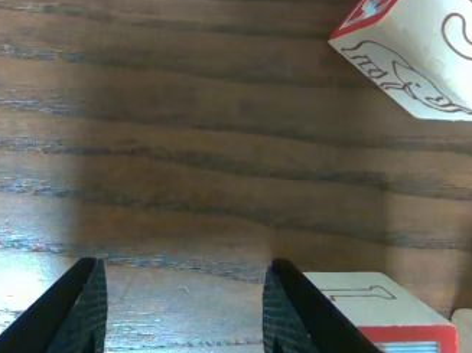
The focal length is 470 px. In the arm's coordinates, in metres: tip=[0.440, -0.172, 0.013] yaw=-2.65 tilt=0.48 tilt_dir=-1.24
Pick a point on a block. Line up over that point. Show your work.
Block: pixel (464, 16)
Spot straight below the gripper: (170, 255)
Gap right in the image ~ 0.053 m
Gap up in the image ~ 0.053 m
Image right, in the arm's axes = (cos(yaw), sin(yaw)) = (cos(-2.65), sin(-2.65)) = (-0.882, -0.472)
Image up, in the arm's axes = (-sin(yaw), cos(yaw)) = (0.472, -0.882)
Move = gap right * image right + gap up * image up = 0.053 * (-0.882, -0.472) + 0.053 * (0.472, -0.882) = (-0.022, -0.072) m
New position = tip + move = (0.440, -0.172) + (-0.022, -0.072) = (0.418, -0.244) m
Length of the move = sqrt((-0.022)**2 + (-0.072)**2) = 0.075 m
Lined up before the move (within 0.02 m)? 0.075 >= 0.02, so no
